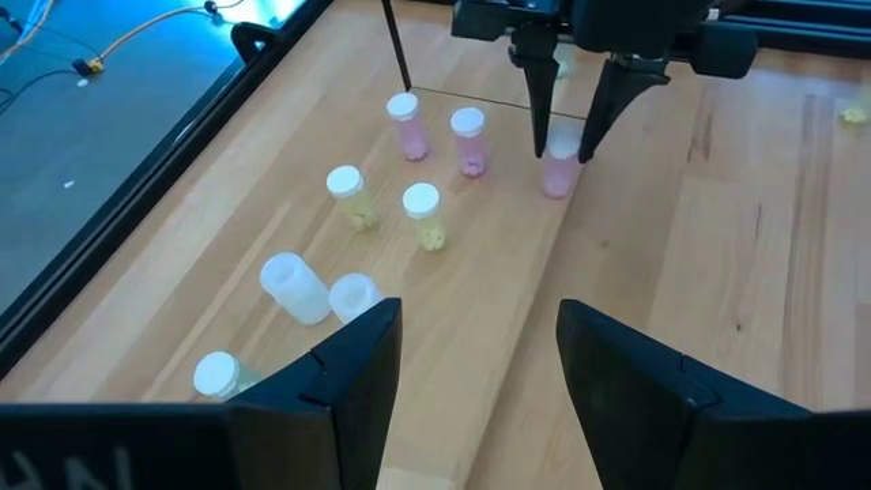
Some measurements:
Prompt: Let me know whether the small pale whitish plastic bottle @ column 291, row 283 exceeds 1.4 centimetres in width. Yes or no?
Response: Yes.

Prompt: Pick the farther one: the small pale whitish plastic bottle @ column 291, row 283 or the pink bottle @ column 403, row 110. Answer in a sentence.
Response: Between the small pale whitish plastic bottle @ column 291, row 283 and the pink bottle @ column 403, row 110, the more distant from the lens is the pink bottle.

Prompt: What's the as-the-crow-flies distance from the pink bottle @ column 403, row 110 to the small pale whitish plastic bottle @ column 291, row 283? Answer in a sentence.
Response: The distance from the pink bottle @ column 403, row 110 to the small pale whitish plastic bottle @ column 291, row 283 is 169 millimetres.

